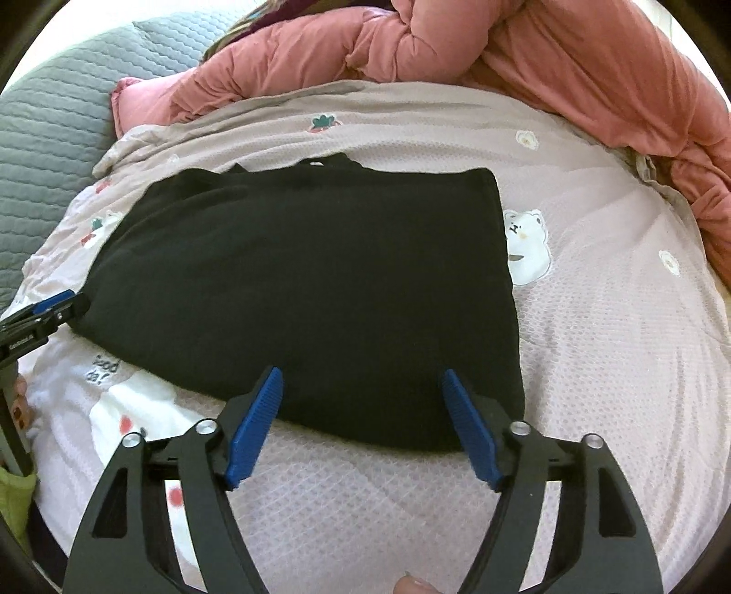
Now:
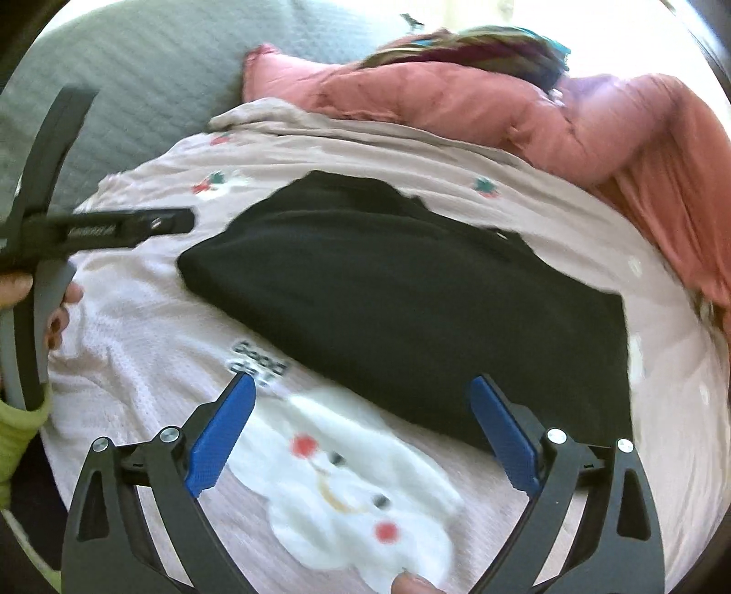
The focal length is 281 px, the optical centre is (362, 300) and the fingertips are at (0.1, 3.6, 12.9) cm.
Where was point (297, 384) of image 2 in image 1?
[121, 376]
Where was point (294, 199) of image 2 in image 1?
[134, 217]
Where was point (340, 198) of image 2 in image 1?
[165, 199]
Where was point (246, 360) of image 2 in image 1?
[95, 369]
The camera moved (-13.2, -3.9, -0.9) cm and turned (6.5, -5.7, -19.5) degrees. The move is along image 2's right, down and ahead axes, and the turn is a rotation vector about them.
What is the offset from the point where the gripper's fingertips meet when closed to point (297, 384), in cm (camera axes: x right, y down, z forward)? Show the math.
In image 1: (121, 376)
Lens distortion: too large to triangulate
Depth by eye ~ 16.6 cm
Right of the camera ~ -4.1 cm
Down from the camera ~ 5.2 cm
Offset = (right, down, depth) - fingertips = (-4.1, 5.2, 16.6) - (0.1, 3.6, 12.9) = (-4.2, 1.6, 3.7) cm
Between the fingers? no
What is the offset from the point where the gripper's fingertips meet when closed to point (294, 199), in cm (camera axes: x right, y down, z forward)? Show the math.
In image 1: (134, 217)
Lens distortion: too large to triangulate
Depth by eye ~ 28.7 cm
Right of the camera ~ -7.4 cm
Down from the camera ~ -11.0 cm
Offset = (right, down, depth) - fingertips = (-7.4, -11.0, 28.7) - (0.1, 3.6, 12.9) = (-7.5, -14.6, 15.8) cm
Between the fingers? no
